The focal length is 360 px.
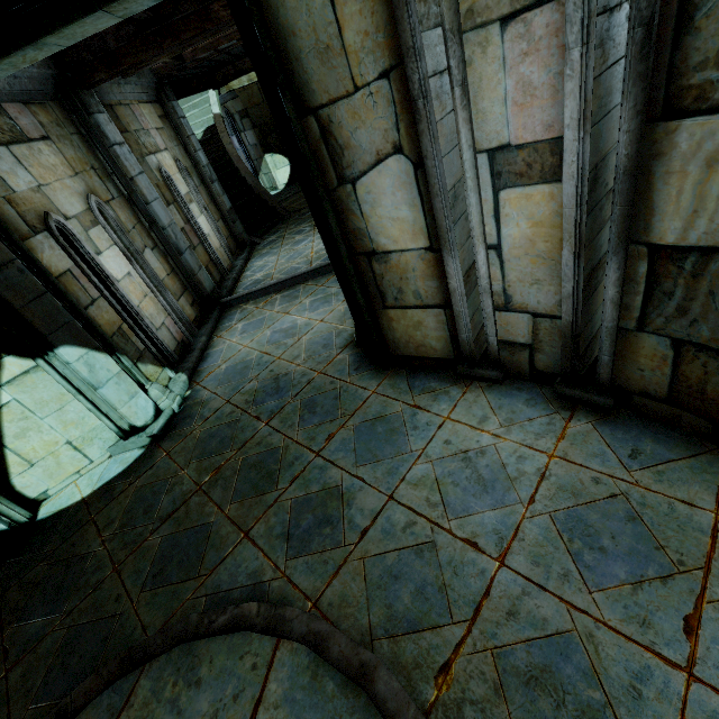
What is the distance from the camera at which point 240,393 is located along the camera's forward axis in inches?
193

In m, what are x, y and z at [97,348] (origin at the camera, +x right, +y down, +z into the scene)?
(-3.05, -0.12, 4.18)

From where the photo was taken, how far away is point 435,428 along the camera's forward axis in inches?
133

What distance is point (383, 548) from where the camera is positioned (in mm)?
2689

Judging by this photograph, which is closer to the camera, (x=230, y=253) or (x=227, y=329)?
(x=227, y=329)

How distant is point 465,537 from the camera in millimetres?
2564

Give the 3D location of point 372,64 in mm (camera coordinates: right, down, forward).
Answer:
(85, -1947, 2373)

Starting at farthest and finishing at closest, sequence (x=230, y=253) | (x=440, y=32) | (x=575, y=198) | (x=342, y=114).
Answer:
1. (x=230, y=253)
2. (x=342, y=114)
3. (x=440, y=32)
4. (x=575, y=198)

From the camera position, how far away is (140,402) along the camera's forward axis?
4.63m

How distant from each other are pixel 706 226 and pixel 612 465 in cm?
164

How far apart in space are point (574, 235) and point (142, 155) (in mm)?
7640

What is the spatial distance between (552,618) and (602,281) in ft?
7.90

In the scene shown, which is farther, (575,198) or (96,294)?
(96,294)

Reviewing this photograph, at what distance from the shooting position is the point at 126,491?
4.11m

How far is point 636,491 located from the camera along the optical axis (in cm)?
244

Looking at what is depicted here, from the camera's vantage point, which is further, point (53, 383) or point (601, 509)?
point (53, 383)

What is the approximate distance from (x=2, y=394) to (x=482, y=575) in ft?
16.5

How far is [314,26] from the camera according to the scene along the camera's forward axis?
2371 mm

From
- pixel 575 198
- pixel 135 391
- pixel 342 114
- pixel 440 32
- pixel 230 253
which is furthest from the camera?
pixel 230 253

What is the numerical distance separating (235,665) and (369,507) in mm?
1359

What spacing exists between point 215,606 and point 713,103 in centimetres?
422

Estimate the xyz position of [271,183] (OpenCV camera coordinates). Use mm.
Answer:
(-4235, -8444, 17266)

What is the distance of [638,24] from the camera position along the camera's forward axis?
1.60 metres
